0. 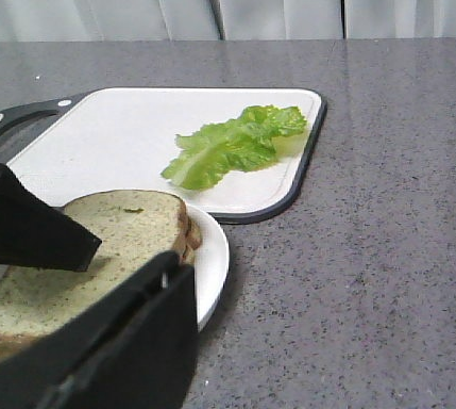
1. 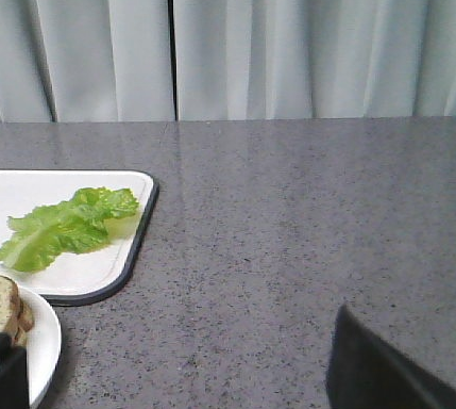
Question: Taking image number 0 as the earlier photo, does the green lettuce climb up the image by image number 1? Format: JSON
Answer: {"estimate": "no"}

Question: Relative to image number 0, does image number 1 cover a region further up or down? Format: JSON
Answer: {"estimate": "up"}

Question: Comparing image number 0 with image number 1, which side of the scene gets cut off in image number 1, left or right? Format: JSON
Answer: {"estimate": "left"}

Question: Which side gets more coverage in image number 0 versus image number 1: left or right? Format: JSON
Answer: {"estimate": "left"}

